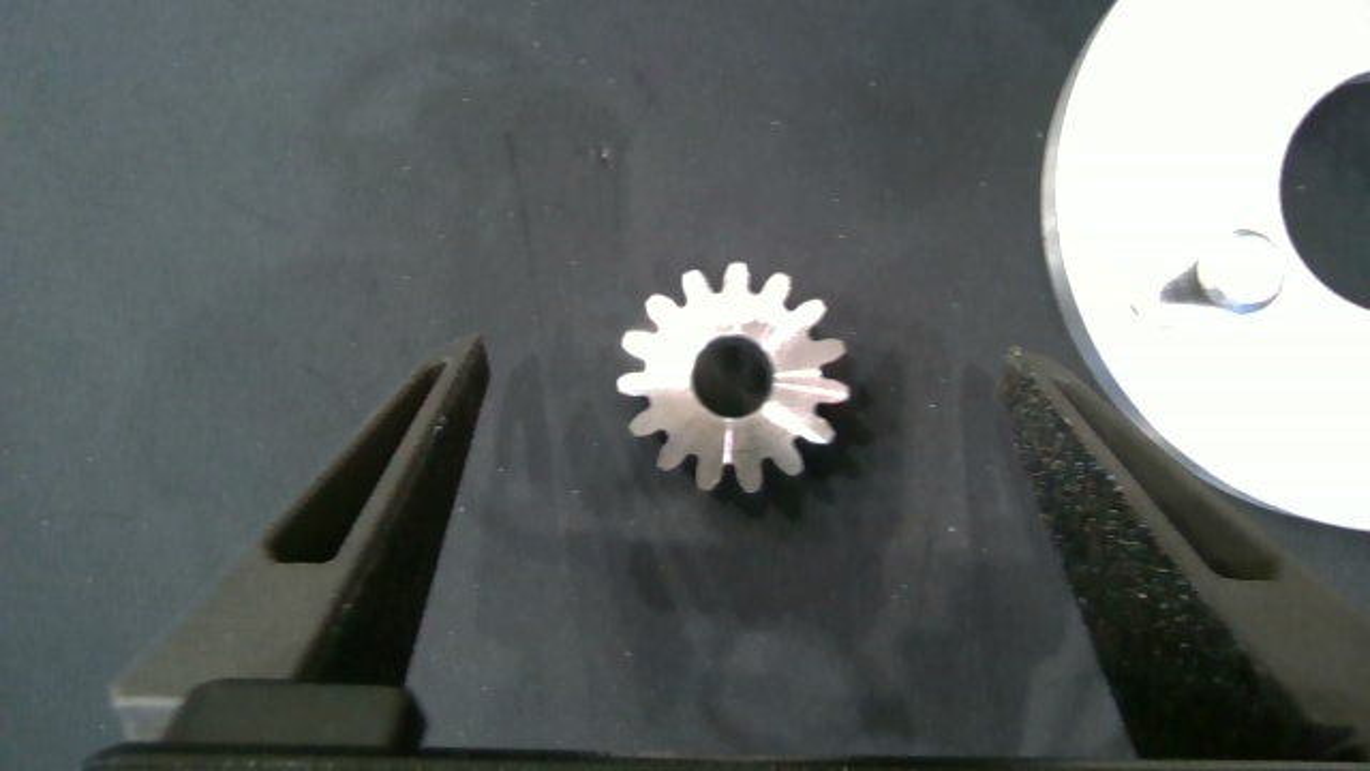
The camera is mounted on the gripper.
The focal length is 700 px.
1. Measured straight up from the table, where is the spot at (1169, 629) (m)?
Its height is 0.072 m.
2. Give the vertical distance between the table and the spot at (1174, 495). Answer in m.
It's 0.063 m up.
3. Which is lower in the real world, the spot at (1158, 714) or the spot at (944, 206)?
It's the spot at (944, 206).
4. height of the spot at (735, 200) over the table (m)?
Its height is 0.000 m.
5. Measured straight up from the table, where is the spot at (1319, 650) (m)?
It's 0.083 m up.
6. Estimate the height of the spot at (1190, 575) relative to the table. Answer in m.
Its height is 0.075 m.
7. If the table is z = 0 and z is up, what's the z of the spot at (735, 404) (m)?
Its height is 0.023 m.
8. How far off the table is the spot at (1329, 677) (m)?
Its height is 0.086 m.
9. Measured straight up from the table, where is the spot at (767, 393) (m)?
Its height is 0.024 m.
